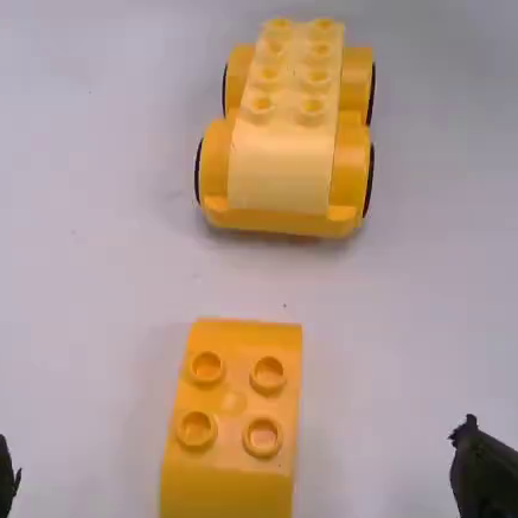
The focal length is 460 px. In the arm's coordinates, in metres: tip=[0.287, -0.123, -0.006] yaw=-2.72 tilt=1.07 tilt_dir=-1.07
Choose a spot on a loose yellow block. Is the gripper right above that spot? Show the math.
Loose yellow block: at (226, 499)
Spot straight below the gripper: (243, 474)
Gap right in the picture: about -0.004 m
Gap up in the picture: about -0.005 m
Picture right, in the arm's axes = (cos(yaw), sin(yaw)) = (cos(-2.72), sin(-2.72)) = (-0.912, -0.409)
Picture up, in the arm's axes = (-sin(yaw), cos(yaw)) = (0.409, -0.912)
Move = gap right * picture right + gap up * picture up = -0.004 * (-0.912, -0.409) + (-0.005) * (0.409, -0.912) = (0.002, 0.006) m
Goal = tip + move = (0.287, -0.123) + (0.002, 0.006) = (0.289, -0.117) m
Distance to move = sqrt(0.002^2 + 0.006^2) = 0.006 m
Lined up (within 0.02 m)? 0.006 < 0.02, so yes
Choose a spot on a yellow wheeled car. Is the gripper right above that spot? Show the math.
Yellow wheeled car: at (280, 166)
Spot straight below the gripper: (243, 474)
Gap right in the picture: about 0.016 m
Gap up in the picture: about 0.087 m
Picture right, in the arm's axes = (cos(yaw), sin(yaw)) = (cos(-2.72), sin(-2.72)) = (-0.912, -0.409)
Picture up, in the arm's axes = (-sin(yaw), cos(yaw)) = (0.409, -0.912)
Move = gap right * picture right + gap up * picture up = 0.016 * (-0.912, -0.409) + 0.087 * (0.409, -0.912) = (0.021, -0.086) m
Goal = tip + move = (0.287, -0.123) + (0.021, -0.086) = (0.308, -0.209) m
Distance to move = sqrt(0.021^2 + (-0.086)^2) = 0.089 m
Lined up (within 0.02 m)? 0.089 >= 0.02, so no
